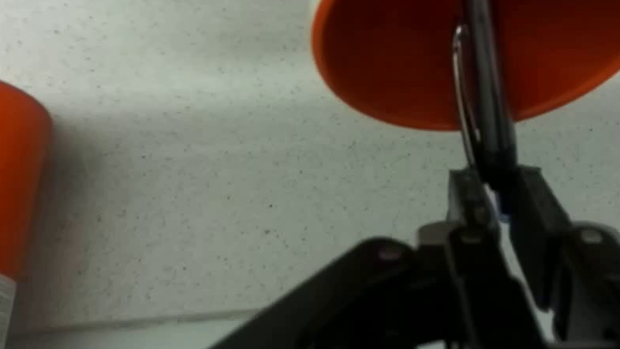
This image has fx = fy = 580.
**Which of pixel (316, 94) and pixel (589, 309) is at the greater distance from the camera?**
Pixel (316, 94).

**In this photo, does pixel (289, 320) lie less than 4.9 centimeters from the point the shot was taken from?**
No.

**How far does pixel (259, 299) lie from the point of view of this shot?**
33.7 centimeters.

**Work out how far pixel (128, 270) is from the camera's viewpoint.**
34.7 centimeters.

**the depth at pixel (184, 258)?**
34.8 centimeters.

